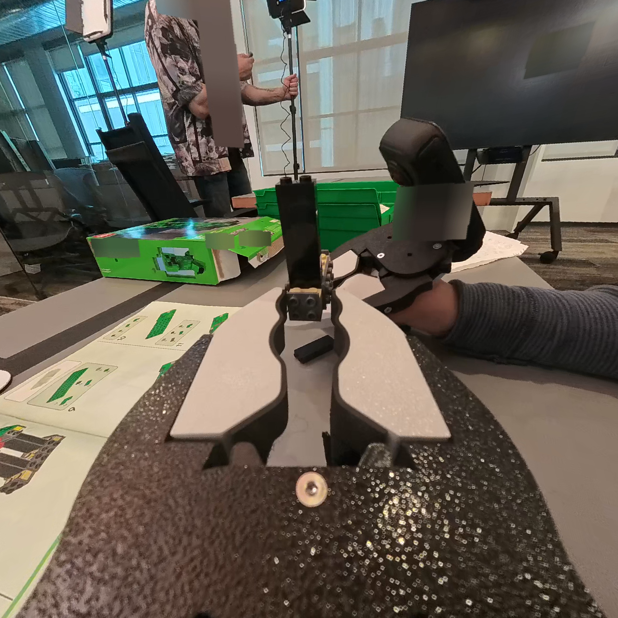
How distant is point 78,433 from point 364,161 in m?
4.318

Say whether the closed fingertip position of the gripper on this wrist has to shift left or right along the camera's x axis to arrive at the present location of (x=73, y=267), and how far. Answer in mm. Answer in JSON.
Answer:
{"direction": "left", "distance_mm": 2439}

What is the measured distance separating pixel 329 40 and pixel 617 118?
10.288 ft

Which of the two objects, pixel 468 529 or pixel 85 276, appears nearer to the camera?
pixel 468 529

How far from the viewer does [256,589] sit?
0.038 m

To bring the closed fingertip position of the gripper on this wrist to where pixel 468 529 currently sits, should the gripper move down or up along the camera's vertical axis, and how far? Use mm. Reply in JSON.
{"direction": "down", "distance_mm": 47}

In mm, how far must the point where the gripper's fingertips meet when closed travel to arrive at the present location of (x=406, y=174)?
101

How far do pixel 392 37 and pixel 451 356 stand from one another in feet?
14.470

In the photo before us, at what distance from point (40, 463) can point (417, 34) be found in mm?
3048

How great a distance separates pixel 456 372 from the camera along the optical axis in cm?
23.6

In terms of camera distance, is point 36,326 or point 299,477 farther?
point 36,326

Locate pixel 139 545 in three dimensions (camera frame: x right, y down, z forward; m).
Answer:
(-0.028, 0.039, 0.043)

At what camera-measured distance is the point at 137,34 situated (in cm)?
363.9

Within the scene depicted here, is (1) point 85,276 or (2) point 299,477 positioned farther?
(1) point 85,276

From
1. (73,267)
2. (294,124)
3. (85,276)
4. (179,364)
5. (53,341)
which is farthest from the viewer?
(73,267)

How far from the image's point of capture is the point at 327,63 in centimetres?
337.8

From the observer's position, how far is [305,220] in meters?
0.109

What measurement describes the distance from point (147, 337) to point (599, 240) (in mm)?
4197

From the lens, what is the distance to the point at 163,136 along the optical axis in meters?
4.128

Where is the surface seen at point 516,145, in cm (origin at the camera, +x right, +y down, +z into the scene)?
(171.5, -134.7, 214.3)

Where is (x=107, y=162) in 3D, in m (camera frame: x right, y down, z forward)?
(-2.680, -1.956, 3.451)

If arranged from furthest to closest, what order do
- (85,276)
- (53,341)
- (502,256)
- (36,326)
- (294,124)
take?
1. (85,276)
2. (294,124)
3. (502,256)
4. (36,326)
5. (53,341)

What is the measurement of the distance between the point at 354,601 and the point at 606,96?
323.7 centimetres

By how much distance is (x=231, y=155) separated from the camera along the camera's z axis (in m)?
1.649

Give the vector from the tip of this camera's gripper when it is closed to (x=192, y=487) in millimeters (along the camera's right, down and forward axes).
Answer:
(-22, 43, -95)

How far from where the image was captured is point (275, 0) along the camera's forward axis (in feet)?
4.592

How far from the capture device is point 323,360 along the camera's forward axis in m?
0.256
